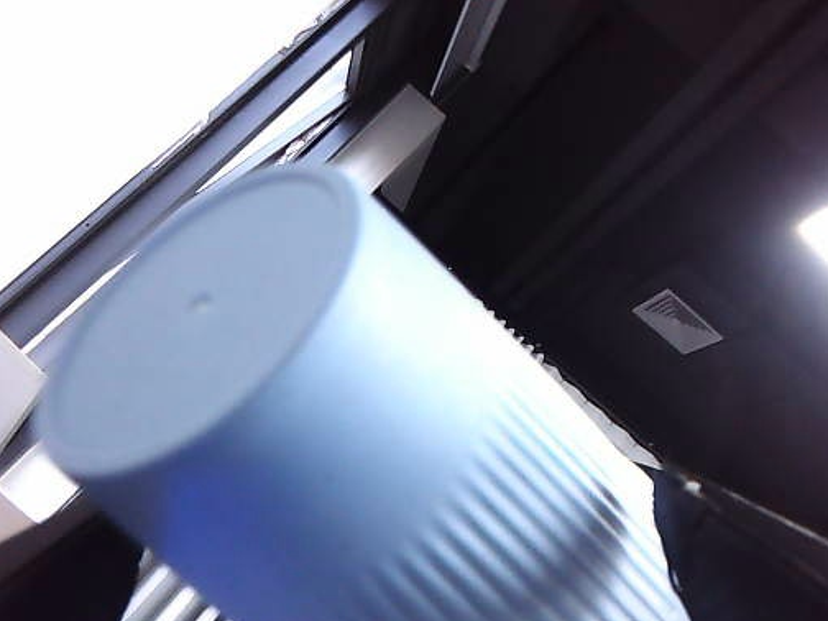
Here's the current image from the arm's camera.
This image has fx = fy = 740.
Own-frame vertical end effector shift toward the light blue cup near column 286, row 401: up
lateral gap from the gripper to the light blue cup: left by 0.6 inches
